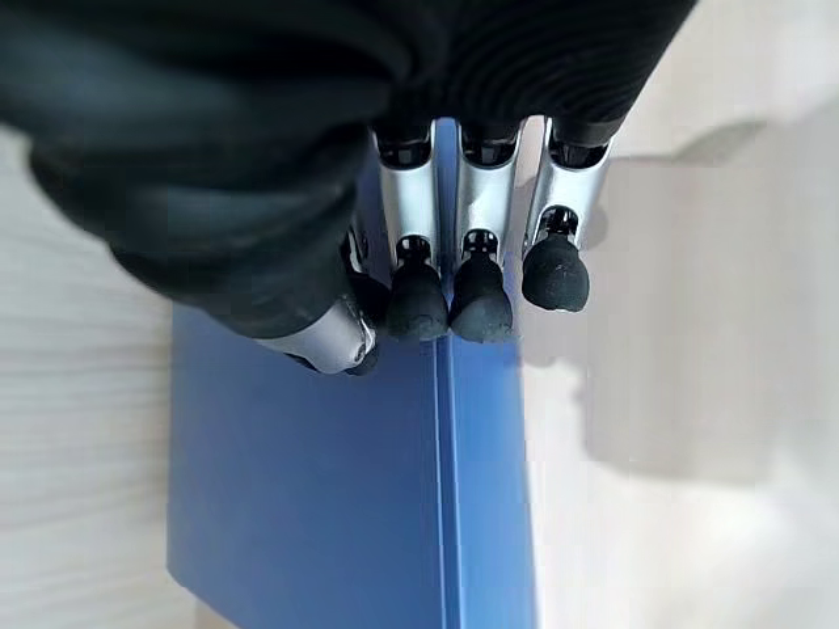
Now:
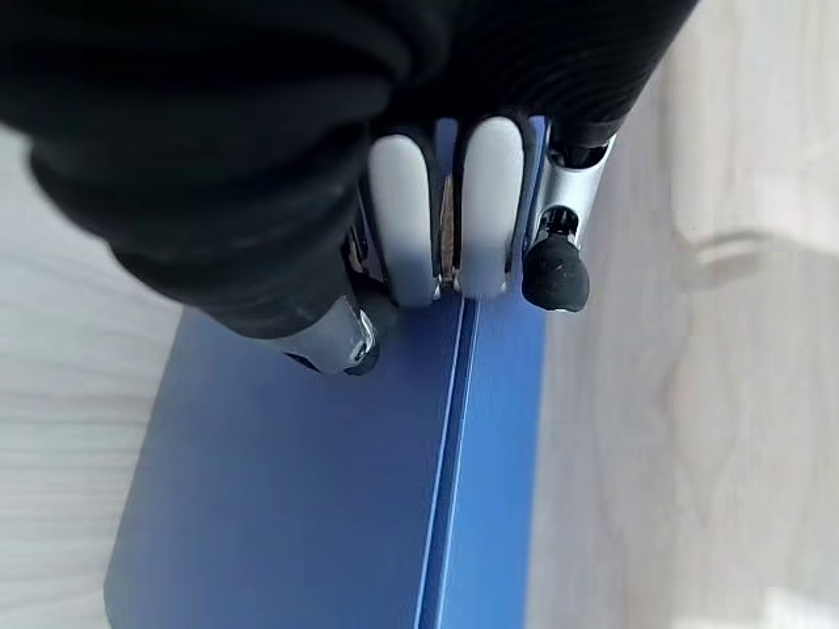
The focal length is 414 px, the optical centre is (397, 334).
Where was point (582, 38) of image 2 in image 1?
on the gripper
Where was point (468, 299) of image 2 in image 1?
moved
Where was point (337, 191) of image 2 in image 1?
on the gripper
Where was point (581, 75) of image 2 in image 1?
on the gripper
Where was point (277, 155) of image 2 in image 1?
on the gripper
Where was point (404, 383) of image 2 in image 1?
moved
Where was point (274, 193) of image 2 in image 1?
on the gripper
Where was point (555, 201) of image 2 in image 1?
on the gripper
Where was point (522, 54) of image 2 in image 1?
on the gripper
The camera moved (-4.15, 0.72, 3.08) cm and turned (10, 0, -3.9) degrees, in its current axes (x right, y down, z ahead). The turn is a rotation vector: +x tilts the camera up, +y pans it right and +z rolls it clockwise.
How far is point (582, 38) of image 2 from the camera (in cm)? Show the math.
In image 1: it moves with the camera, so can't triangulate
Estimated depth ~ 6.0 cm
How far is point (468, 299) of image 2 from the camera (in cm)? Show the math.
In image 1: it moved, so can't triangulate
Estimated depth ~ 10.6 cm
